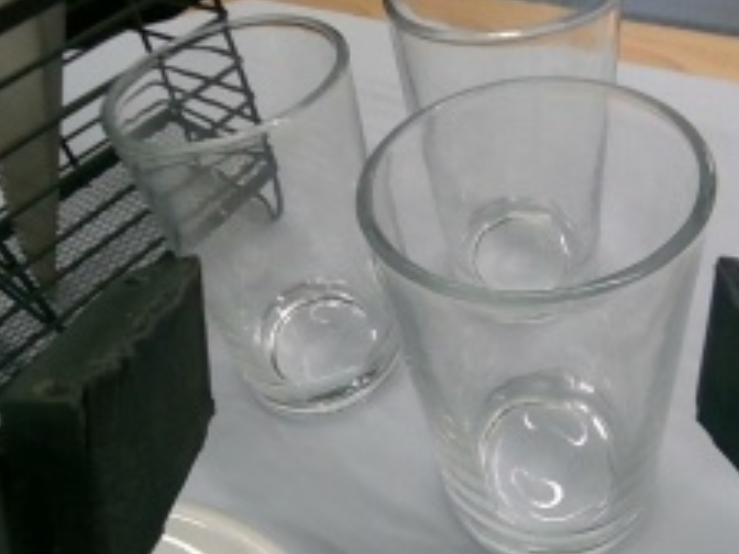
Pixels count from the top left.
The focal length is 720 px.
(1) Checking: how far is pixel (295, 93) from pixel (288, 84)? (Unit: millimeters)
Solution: 3 mm
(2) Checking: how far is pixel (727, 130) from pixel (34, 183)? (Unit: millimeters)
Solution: 270 mm
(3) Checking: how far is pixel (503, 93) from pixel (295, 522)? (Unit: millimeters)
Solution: 133 mm
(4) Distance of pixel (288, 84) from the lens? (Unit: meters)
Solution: 0.208 m
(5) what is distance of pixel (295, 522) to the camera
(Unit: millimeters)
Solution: 210 mm
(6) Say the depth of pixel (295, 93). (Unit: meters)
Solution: 0.210 m
